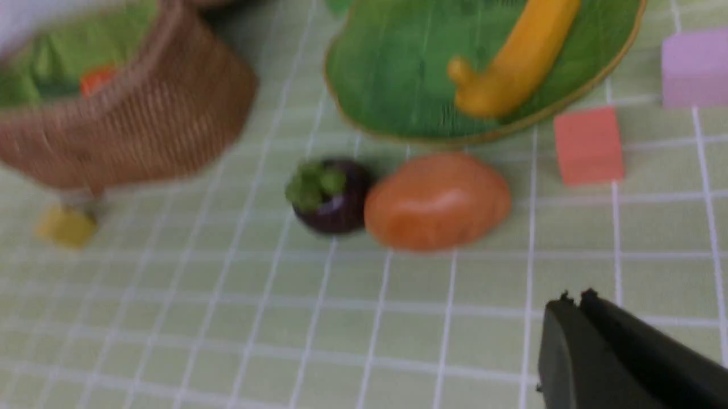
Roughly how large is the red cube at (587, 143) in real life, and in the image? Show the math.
Real span ≈ 4.4 cm
Edges: (583, 111), (593, 183)
Span in the image = √((593 − 583)² + (183 − 111)²) = 73 px
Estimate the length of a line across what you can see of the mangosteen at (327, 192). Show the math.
Real span ≈ 5.5 cm
Edges: (319, 233), (335, 157)
Span in the image = √((335 − 319)² + (233 − 157)²) = 78 px
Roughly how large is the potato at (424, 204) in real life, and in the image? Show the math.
Real span ≈ 9.1 cm
Edges: (364, 218), (507, 186)
Span in the image = √((507 − 364)² + (218 − 186)²) = 147 px
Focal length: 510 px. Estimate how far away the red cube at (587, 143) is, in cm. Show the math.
Depth = focal length × real span / span in the image = 510 × 4.4 / 73 = 30.7 cm
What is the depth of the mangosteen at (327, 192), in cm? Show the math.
Depth = focal length × real span / span in the image = 510 × 5.5 / 78 = 36.0 cm
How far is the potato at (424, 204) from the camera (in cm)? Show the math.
Depth = focal length × real span / span in the image = 510 × 9.1 / 147 = 31.6 cm
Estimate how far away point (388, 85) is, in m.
0.448
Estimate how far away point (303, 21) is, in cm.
57.2
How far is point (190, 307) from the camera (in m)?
0.432
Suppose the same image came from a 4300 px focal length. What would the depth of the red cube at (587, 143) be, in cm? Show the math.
Depth = focal length × real span / span in the image = 4300 × 4.4 / 73 = 259.2 cm
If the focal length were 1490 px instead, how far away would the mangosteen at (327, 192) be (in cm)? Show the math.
Depth = focal length × real span / span in the image = 1490 × 5.5 / 78 = 105.1 cm
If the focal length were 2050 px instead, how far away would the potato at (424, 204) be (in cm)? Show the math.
Depth = focal length × real span / span in the image = 2050 × 9.1 / 147 = 126.9 cm
